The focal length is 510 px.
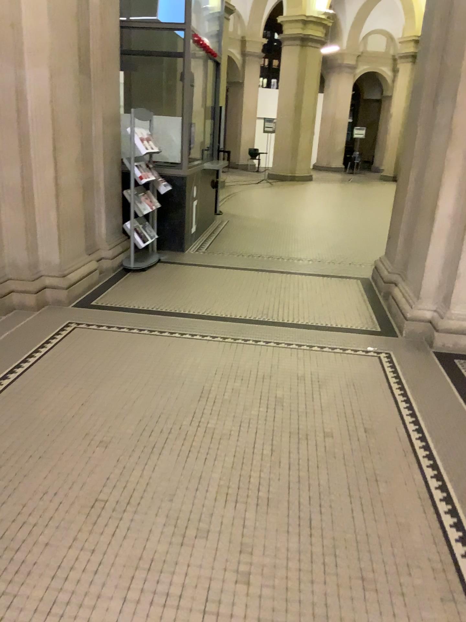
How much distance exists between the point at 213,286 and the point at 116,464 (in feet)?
9.11

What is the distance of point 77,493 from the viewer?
2.14 m

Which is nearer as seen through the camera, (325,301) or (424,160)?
(424,160)

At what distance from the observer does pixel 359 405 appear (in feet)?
9.82

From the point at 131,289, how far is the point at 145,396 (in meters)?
2.00

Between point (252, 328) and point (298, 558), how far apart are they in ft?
7.41

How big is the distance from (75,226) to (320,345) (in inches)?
92.3

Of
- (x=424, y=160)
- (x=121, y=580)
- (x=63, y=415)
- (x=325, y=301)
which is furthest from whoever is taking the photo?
(x=325, y=301)

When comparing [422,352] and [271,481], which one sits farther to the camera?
[422,352]

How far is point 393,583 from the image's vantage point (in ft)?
5.91

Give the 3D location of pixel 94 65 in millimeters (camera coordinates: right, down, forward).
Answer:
(-1275, -2211, 4773)

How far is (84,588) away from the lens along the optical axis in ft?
5.60

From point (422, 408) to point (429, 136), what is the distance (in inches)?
89.5

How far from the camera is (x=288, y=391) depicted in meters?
3.11

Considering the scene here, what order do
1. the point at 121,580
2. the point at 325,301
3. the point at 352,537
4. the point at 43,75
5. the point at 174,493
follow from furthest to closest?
the point at 325,301, the point at 43,75, the point at 174,493, the point at 352,537, the point at 121,580

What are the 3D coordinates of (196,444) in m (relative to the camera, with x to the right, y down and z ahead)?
(-0.17, 0.69, 2.52)

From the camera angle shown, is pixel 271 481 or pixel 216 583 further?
pixel 271 481

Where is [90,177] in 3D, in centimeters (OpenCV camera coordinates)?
(-134, -120, 486)

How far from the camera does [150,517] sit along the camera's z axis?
6.66 ft

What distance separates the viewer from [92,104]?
4809 mm

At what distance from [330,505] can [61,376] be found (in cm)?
177

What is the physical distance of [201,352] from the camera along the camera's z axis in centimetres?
356

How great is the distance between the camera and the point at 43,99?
384 cm
